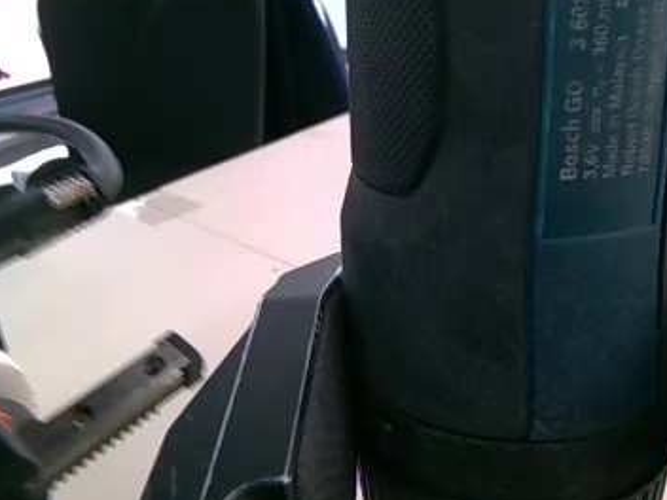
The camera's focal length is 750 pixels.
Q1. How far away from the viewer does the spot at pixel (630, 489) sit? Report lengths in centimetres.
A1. 7.5 cm

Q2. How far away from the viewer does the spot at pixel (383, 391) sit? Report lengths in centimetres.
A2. 7.8 cm

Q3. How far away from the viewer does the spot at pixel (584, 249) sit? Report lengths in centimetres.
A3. 6.4 cm

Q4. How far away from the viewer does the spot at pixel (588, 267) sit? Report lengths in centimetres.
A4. 6.5 cm

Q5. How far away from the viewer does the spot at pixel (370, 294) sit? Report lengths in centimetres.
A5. 7.5 cm

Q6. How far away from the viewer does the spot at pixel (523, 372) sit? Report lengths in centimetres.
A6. 6.8 cm

